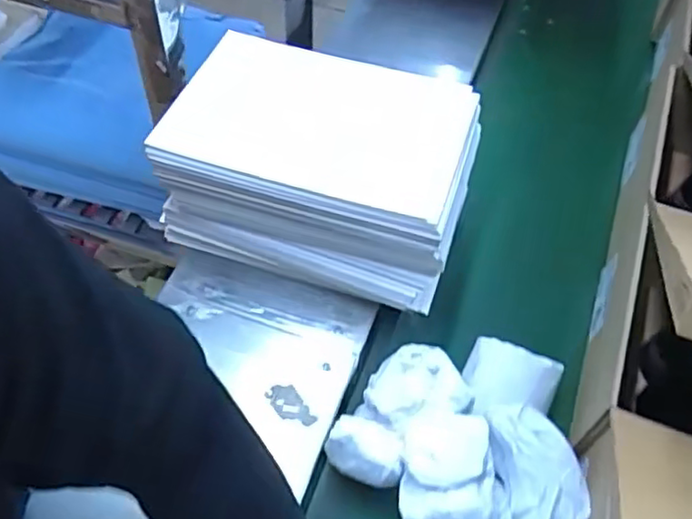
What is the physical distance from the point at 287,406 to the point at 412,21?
5.675 ft

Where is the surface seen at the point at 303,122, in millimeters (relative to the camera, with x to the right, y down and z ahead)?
(-49, -158, 732)

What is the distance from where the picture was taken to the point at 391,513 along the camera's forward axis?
60.3cm

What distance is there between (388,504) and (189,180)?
373 mm

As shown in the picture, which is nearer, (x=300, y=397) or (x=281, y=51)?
(x=300, y=397)

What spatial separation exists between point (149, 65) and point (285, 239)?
0.24 meters

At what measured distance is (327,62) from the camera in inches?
27.96

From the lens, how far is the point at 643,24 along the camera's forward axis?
3.464ft

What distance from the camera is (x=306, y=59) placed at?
715mm

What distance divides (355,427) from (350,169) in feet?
1.02

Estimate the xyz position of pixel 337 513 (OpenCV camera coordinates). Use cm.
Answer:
(-0.8, 24.5, 61.3)

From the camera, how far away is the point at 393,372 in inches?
23.62

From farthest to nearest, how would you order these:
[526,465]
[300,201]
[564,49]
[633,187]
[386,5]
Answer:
[386,5], [564,49], [633,187], [300,201], [526,465]

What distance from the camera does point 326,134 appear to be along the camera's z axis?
73.3 cm

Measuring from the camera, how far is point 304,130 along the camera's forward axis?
0.73 metres

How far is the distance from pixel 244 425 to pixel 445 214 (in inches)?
11.99

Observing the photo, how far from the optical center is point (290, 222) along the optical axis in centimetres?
64.5

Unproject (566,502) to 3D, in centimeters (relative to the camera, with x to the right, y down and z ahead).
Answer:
(18.1, 19.9, 52.0)

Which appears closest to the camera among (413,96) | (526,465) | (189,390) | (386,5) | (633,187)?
(189,390)

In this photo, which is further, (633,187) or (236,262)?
(633,187)

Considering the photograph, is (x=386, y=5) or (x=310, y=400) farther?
(x=386, y=5)

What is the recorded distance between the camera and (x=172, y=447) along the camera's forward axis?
0.34m

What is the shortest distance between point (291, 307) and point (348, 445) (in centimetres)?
18.7
